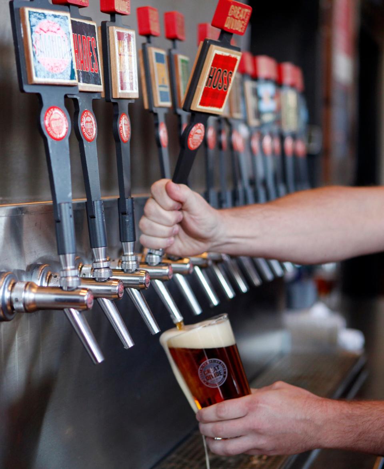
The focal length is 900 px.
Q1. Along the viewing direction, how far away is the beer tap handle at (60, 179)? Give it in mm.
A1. Depth: 947 millimetres.

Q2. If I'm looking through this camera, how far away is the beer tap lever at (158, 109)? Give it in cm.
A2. The camera is 125.2 centimetres from the beer tap lever at (158, 109).

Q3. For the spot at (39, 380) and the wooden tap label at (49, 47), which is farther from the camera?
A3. The spot at (39, 380), by depth.

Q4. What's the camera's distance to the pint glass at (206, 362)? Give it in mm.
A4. Its depth is about 1109 millimetres.

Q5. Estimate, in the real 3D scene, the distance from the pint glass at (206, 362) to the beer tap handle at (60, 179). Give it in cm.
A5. About 31.2 centimetres, straight-line.

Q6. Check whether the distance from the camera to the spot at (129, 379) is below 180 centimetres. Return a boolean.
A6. True

